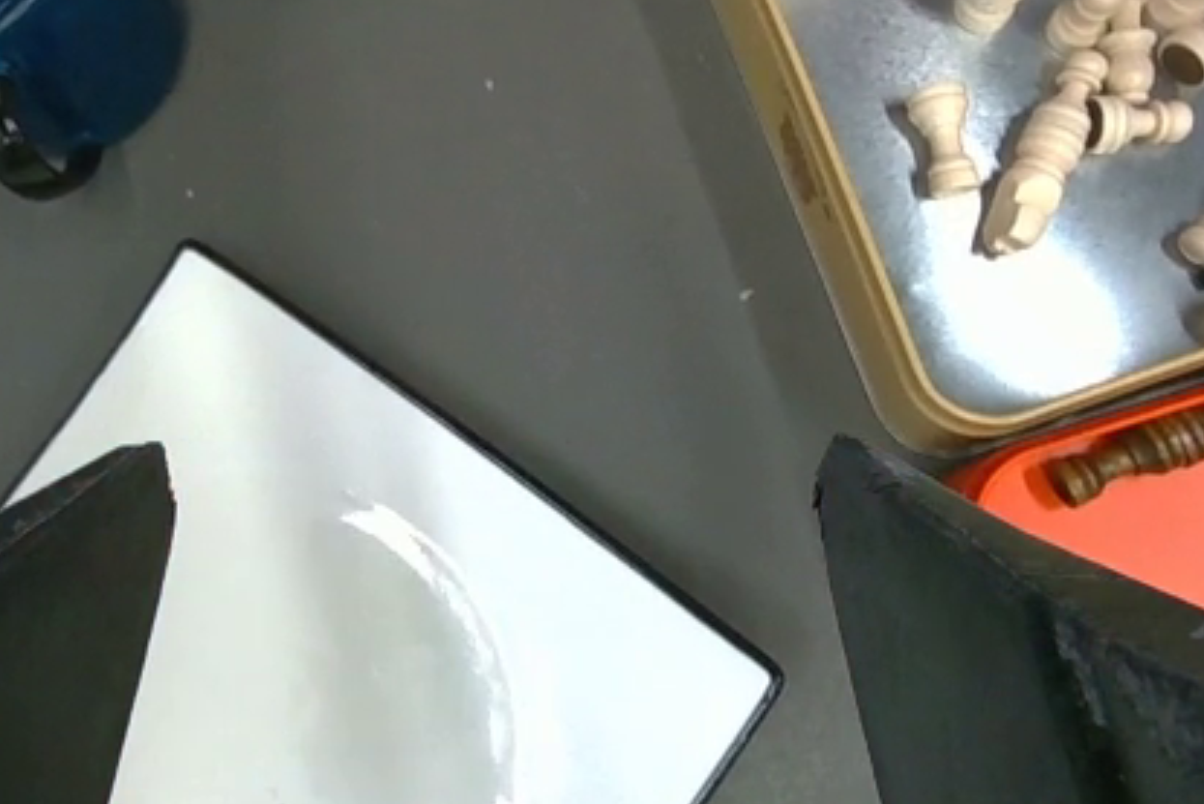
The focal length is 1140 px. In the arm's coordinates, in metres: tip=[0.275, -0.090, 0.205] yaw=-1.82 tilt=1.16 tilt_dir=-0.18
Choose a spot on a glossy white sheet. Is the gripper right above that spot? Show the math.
Glossy white sheet: pixel (381, 674)
Spot straight below the gripper: (589, 570)
Error right in the picture ≈ -0.059 m
Error up in the picture ≈ -0.028 m
Picture right, in the arm's axes = (cos(yaw), sin(yaw)) = (cos(-1.82), sin(-1.82)) = (-0.247, -0.969)
Picture up, in the arm's axes = (-sin(yaw), cos(yaw)) = (0.969, -0.247)
Move = error right · picture right + error up · picture up = -0.059 · (-0.247, -0.969) + (-0.028) · (0.969, -0.247) = (-0.013, 0.064) m
New position = tip + move = (0.275, -0.090) + (-0.013, 0.064) = (0.262, -0.026) m
Distance to move = √((-0.013)² + 0.064²) = 0.065 m
Lined up (within 0.02 m)? 0.065 ≥ 0.02, so no
